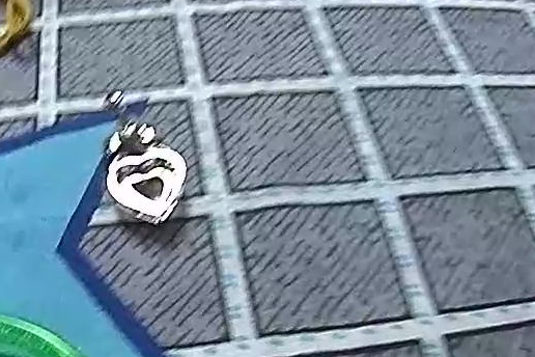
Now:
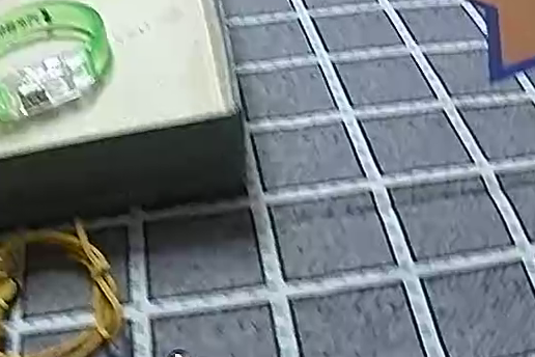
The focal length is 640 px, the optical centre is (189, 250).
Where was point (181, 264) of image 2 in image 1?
out of view
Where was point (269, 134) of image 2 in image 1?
out of view
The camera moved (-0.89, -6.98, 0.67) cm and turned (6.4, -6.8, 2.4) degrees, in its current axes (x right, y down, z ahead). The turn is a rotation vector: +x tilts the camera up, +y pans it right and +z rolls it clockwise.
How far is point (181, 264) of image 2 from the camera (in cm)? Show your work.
In image 1: out of view, so can't triangulate
Estimated depth: about 21.0 cm
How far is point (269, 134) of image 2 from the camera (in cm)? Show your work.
In image 1: out of view, so can't triangulate
Estimated depth: about 24.4 cm
